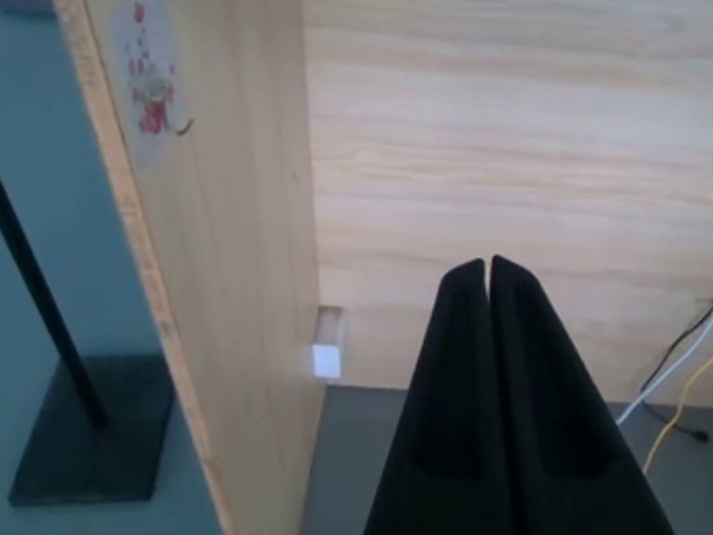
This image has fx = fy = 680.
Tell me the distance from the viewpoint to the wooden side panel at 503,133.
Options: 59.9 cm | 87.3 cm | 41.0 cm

87.3 cm

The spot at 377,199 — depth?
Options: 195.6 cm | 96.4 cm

96.4 cm

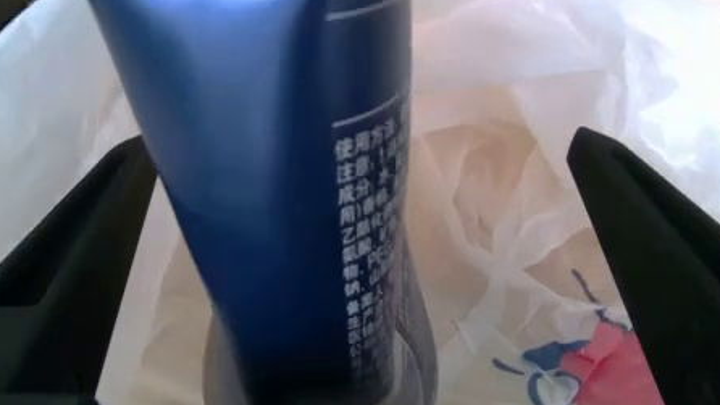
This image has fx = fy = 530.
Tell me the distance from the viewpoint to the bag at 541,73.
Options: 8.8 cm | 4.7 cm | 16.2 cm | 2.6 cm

16.2 cm

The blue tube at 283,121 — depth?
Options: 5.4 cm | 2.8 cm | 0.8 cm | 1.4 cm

5.4 cm

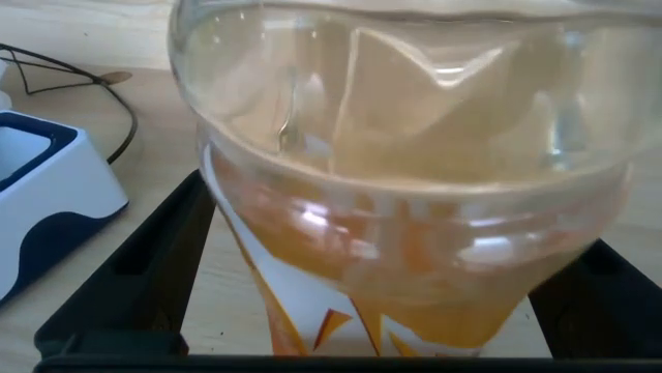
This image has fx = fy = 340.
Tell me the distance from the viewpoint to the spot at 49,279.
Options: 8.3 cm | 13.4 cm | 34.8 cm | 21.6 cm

21.6 cm

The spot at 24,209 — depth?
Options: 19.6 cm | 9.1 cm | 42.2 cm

19.6 cm

